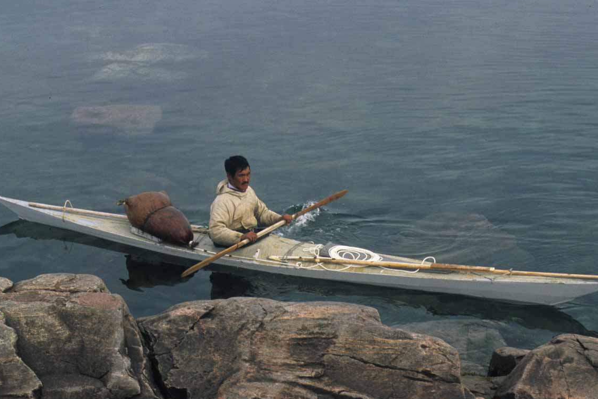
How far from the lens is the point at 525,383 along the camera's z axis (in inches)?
355

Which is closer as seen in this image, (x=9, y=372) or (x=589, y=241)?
(x=9, y=372)

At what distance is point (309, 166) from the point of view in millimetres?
17975

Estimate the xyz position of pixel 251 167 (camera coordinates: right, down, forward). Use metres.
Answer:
(-1.05, -0.70, 18.07)

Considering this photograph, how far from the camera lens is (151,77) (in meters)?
23.7

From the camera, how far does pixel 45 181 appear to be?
1791cm

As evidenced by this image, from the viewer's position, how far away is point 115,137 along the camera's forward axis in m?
19.9

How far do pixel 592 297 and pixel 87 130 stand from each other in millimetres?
12762

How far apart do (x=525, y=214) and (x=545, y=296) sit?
3.44 m

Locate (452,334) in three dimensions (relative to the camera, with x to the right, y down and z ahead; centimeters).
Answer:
(224, 196, 1193)

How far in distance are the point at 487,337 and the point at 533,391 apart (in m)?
2.90

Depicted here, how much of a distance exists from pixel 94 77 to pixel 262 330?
53.9 ft

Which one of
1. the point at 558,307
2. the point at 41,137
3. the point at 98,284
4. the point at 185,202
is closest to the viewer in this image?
the point at 98,284

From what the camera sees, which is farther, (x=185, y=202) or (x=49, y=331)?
(x=185, y=202)

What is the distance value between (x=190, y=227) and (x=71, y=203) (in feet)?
12.6

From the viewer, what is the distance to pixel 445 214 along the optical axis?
15.7 m

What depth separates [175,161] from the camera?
18.5 meters

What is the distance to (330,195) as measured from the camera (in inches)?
637

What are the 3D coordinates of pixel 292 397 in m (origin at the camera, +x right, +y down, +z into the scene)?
(-0.06, 2.04, 8.45)

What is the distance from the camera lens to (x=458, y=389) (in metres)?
8.61

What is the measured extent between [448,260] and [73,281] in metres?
6.77

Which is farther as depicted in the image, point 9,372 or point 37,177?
point 37,177

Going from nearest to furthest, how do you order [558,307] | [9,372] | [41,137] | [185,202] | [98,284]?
[9,372]
[98,284]
[558,307]
[185,202]
[41,137]
